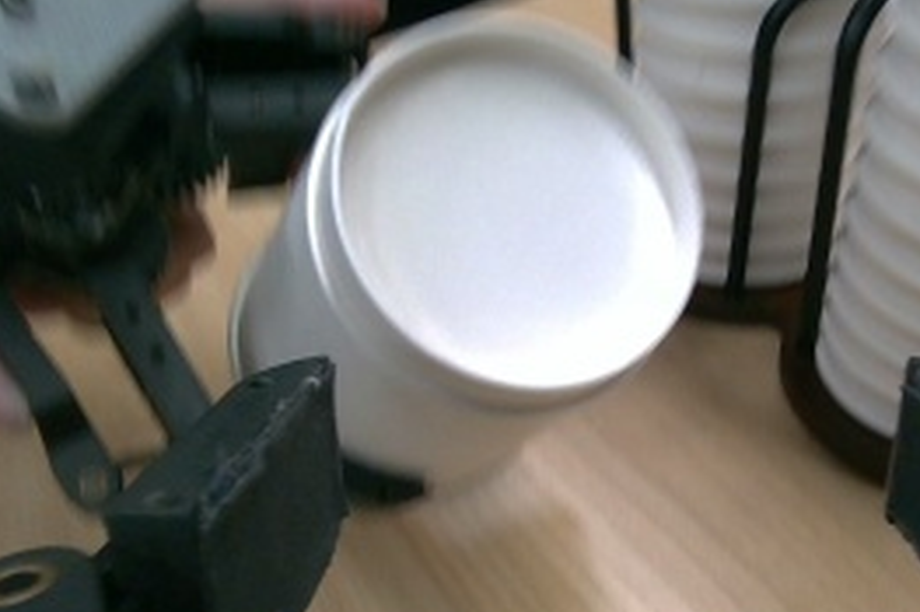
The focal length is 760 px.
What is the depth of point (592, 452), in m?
0.26
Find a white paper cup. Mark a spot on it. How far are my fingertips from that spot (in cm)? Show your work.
Where the fingertips would meet: pixel (608, 400), depth ≈ 11.2 cm
White paper cup: pixel (480, 260), depth ≈ 15.0 cm
Ahead = object depth - fingertip depth = 15.0 - 11.2 = 3.8 cm
Right of the fingertips ≈ -2.2 cm
Down from the fingertips ≈ -2.5 cm
Distance = √(ahead² + right² + down²) = √(3.8² + (-2.2)² + (-2.5)²) = 5.1 cm
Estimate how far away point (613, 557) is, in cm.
23.2
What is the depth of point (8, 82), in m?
0.10
